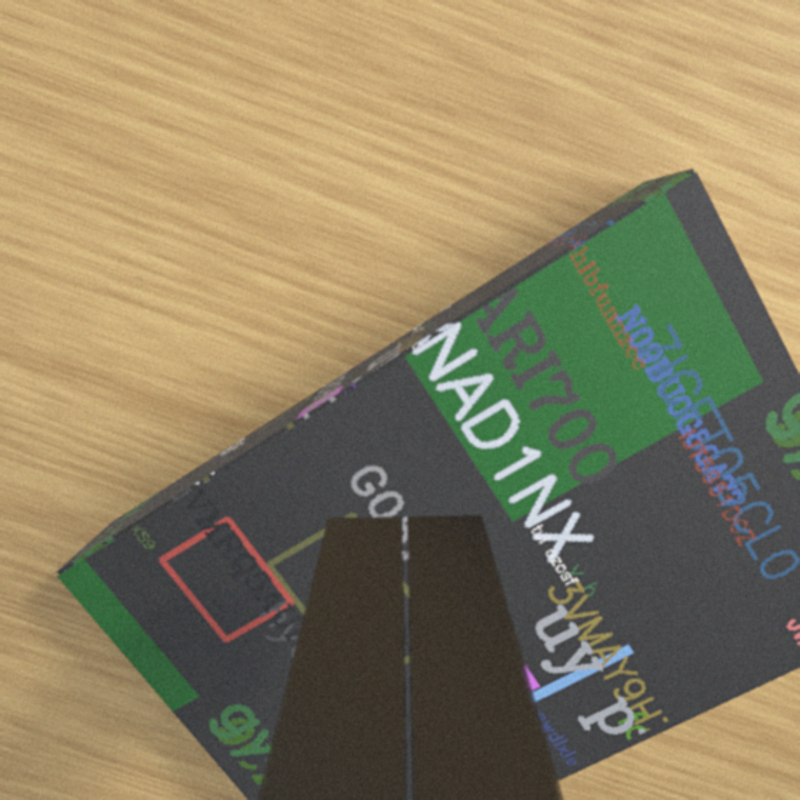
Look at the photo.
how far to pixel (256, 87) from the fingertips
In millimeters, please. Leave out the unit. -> 126
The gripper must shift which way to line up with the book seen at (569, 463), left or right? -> right
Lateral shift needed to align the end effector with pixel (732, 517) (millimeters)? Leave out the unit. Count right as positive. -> 79
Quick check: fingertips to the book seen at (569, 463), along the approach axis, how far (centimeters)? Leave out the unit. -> 4.1
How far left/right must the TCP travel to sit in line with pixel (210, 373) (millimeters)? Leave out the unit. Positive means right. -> -55
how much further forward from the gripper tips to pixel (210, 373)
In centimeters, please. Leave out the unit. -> 7.6
